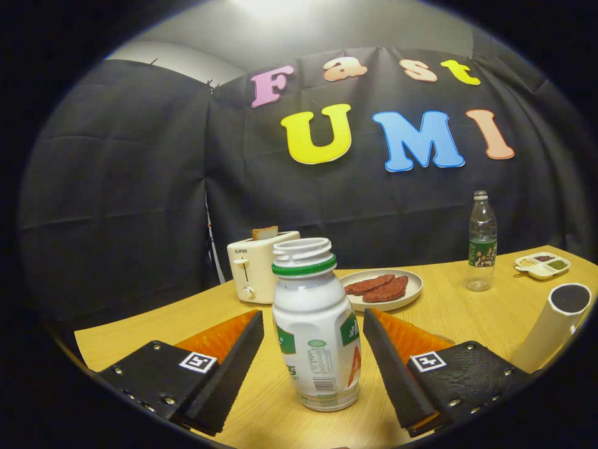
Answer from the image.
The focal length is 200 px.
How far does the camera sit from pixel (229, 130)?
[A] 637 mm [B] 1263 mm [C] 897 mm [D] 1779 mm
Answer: [C]
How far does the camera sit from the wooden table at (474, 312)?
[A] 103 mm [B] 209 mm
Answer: [B]
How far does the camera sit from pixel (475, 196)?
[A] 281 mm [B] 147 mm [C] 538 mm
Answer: [A]
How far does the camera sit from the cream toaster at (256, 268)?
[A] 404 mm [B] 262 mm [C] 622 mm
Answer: [A]
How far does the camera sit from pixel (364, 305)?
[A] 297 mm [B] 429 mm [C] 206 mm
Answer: [A]
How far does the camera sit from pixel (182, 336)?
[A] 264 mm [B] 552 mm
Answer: [A]
